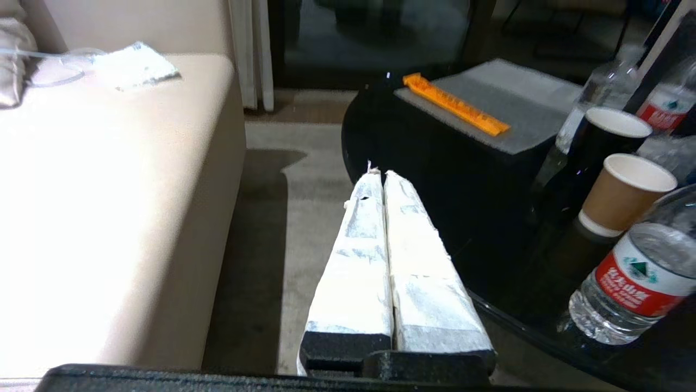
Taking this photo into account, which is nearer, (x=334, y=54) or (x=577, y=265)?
(x=577, y=265)

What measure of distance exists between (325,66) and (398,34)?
37.1cm

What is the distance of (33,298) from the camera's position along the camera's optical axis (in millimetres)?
358

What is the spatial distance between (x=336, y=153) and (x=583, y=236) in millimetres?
976

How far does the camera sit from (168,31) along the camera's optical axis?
812mm

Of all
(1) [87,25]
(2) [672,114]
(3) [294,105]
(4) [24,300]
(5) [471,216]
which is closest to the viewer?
(4) [24,300]

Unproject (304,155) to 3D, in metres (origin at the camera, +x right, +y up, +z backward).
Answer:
(-0.163, 0.179, -1.335)

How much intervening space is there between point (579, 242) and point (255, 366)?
649 mm

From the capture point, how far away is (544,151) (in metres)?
0.66

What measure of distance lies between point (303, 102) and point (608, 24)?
1.58m

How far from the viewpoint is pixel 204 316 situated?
0.58 metres

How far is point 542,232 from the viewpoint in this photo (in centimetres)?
49.2

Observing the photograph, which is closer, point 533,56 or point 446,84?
point 446,84

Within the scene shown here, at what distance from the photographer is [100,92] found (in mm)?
661

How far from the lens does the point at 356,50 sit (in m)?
1.66

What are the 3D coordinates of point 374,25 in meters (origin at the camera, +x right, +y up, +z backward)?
(0.121, 0.806, -1.585)

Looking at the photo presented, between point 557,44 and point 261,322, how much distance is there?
1919 millimetres

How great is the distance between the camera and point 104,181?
0.49 meters

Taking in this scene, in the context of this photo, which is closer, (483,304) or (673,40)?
(483,304)

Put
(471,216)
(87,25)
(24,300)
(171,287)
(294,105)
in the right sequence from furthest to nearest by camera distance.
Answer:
(294,105) > (87,25) > (471,216) > (171,287) > (24,300)

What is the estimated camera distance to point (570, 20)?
168.7cm

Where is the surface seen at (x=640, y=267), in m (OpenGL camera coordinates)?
(0.254, -0.055, -0.302)

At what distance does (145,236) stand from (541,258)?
50.3cm
